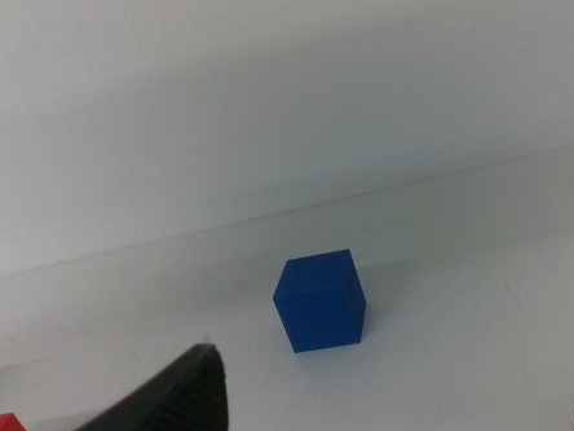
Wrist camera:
(1) The blue cube — how far ahead of the fingertips along the approach axis in m? A rough figure will do. Format: JSON
Solution: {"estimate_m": 0.26}
(2) Does the blue cube sit on the left-hand side of the gripper in this picture? Format: JSON
Solution: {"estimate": true}
